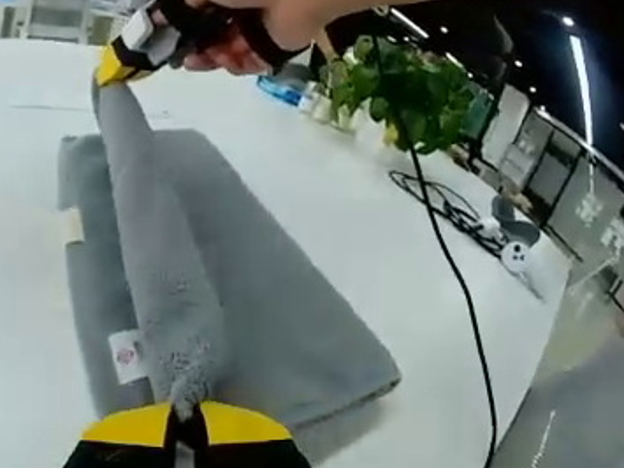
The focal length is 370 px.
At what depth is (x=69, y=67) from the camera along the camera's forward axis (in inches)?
22.42

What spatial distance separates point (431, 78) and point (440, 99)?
4.9cm

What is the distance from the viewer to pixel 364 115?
94.0cm

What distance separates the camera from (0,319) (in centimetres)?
14.2

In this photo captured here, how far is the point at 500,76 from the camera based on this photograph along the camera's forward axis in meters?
1.88

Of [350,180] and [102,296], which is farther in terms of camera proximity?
[350,180]

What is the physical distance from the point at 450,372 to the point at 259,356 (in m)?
0.20

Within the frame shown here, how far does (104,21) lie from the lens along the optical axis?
2.03 m

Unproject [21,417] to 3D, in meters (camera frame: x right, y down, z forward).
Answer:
(-0.120, 0.084, 0.112)

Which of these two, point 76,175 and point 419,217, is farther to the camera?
point 419,217

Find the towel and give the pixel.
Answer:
(178,247)

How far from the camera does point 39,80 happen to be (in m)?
0.45

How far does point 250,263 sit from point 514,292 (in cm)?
52.0

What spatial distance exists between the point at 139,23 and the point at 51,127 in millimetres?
201

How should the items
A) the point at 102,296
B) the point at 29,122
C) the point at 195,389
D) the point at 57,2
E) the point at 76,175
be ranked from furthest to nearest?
the point at 57,2, the point at 29,122, the point at 76,175, the point at 102,296, the point at 195,389

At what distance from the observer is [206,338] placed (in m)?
0.13

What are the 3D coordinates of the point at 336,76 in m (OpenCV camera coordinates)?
(0.079, -0.384, 0.873)

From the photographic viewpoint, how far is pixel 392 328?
320 millimetres
